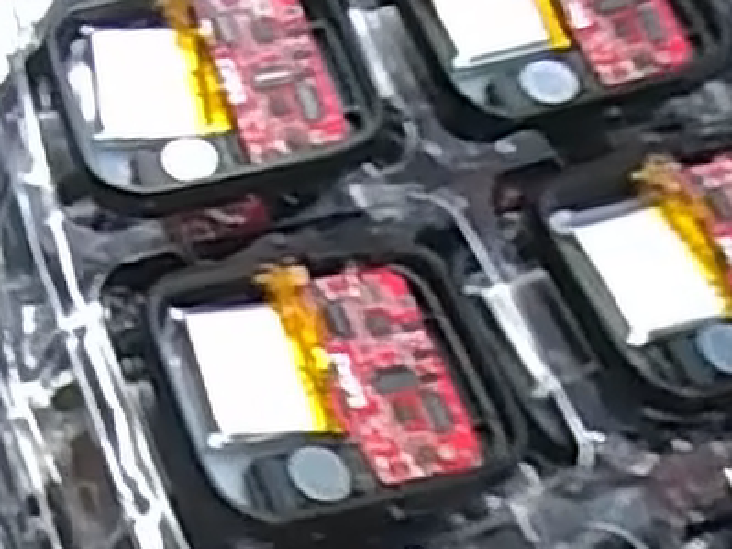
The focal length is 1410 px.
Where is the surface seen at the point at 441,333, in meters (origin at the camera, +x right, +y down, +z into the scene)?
(0.009, 0.008, 0.193)

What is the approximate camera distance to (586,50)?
0.220 meters

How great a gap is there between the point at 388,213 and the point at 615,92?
0.134ft

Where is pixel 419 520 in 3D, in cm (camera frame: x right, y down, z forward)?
(0.6, 2.9, 17.6)

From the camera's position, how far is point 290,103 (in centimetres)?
20.0

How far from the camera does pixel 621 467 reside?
18.7 centimetres

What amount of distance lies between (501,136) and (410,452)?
51mm

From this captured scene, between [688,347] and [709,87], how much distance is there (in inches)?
1.79

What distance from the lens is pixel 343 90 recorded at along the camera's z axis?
0.203 metres

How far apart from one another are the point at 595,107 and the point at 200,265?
0.064 m

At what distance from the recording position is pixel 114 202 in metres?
0.186

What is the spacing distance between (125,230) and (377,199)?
35 mm

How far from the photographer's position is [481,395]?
0.191 metres

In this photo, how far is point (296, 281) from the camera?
18.9 centimetres

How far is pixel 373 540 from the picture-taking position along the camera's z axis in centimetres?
17.3

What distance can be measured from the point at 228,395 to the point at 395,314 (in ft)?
0.086

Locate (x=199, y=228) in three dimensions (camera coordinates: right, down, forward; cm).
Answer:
(-2.2, -0.6, 18.6)

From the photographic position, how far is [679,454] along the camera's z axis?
0.188m
